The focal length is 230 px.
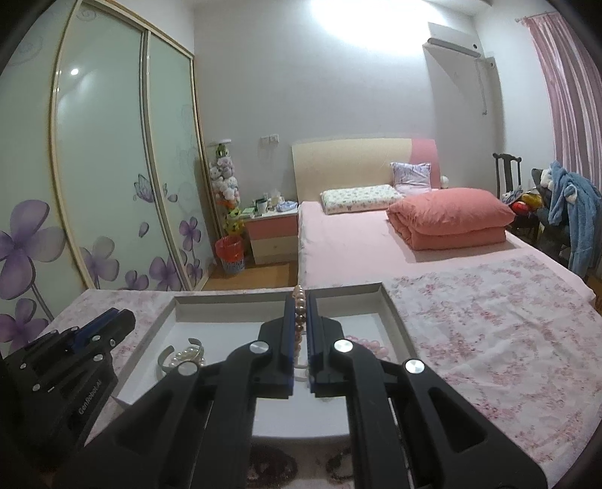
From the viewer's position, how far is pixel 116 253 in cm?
94.8

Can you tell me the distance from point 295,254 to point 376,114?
61.50 inches

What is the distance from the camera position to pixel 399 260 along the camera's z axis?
3.410 feet

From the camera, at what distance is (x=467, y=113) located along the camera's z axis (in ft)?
5.885

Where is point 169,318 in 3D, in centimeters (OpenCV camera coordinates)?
(-20.4, 11.3, 30.7)

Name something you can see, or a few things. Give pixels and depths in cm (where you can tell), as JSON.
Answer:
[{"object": "tray", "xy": [395, 320], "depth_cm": 25.2}, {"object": "pinkish pearl bracelet", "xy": [300, 314]}, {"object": "floral cloth", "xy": [489, 339]}]

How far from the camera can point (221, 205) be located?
2.124 m

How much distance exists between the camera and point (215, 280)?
1958 millimetres

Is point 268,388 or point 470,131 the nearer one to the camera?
point 268,388

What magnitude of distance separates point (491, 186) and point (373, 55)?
80.91 inches

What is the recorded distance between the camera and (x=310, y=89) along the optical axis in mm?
1835

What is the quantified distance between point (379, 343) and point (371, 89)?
92.30 inches

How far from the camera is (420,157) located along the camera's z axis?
1953 mm

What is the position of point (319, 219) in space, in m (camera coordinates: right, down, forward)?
(0.141, -0.191, 1.694)

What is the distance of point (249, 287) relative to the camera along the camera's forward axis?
1.808 meters

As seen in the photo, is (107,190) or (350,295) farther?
(107,190)

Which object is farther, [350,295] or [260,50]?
[260,50]

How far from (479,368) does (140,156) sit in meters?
1.729
